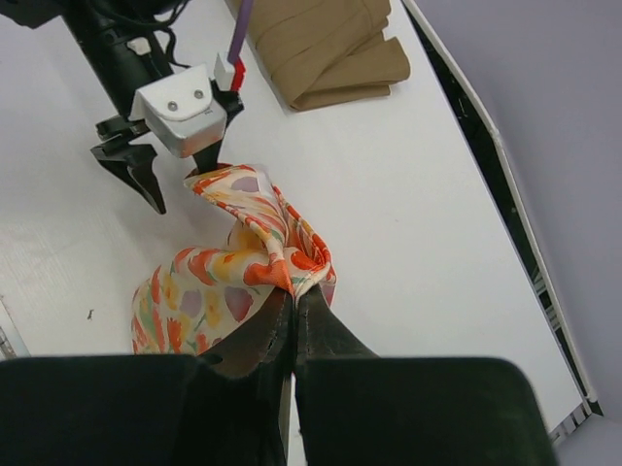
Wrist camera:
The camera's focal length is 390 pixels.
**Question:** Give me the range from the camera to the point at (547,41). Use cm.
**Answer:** about 50.5 cm

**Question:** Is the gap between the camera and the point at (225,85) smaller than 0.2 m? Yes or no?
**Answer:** no

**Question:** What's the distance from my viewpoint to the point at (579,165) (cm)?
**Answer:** about 54.2 cm

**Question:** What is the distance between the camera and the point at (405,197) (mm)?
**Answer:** about 608 mm

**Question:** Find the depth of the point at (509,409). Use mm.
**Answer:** about 31 mm

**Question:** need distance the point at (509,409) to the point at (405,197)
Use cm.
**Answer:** about 59.7 cm

